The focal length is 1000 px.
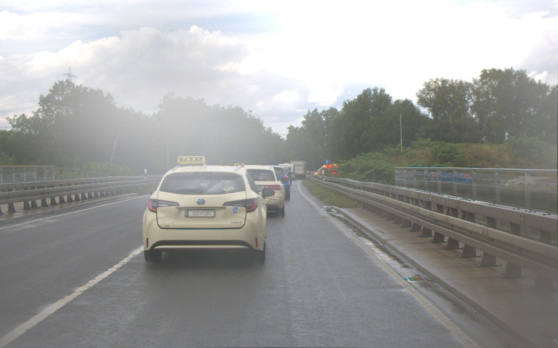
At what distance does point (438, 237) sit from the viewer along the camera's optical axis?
18150mm

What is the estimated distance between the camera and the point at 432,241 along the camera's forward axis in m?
17.7

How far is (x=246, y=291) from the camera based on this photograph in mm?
11546

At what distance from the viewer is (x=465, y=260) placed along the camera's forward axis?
561 inches

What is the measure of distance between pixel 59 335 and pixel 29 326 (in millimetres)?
459

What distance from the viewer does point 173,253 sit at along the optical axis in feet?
44.6

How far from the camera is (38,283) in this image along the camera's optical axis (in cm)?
1226

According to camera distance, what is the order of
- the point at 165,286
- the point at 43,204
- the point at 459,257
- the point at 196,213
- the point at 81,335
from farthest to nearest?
the point at 43,204, the point at 459,257, the point at 196,213, the point at 165,286, the point at 81,335

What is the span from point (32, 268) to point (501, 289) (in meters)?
6.64

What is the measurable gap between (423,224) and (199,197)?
752cm

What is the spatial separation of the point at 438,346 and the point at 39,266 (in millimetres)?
7596

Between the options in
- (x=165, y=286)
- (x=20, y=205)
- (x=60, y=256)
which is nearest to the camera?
(x=165, y=286)

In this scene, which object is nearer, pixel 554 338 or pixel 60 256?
pixel 554 338

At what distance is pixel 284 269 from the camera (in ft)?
45.3

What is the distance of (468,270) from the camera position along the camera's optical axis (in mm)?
12985

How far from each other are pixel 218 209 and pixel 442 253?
12.9 ft

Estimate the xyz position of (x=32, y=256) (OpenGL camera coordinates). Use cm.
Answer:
(-381, -134, -1554)

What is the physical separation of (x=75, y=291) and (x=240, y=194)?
298cm

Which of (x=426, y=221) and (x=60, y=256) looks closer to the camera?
(x=60, y=256)

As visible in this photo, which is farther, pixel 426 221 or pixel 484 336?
pixel 426 221

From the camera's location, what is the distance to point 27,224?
23468 millimetres

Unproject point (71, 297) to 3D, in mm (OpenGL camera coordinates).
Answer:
(-2279, -1401, -11020)

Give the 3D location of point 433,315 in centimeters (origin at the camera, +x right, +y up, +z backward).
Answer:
(153, -142, -979)
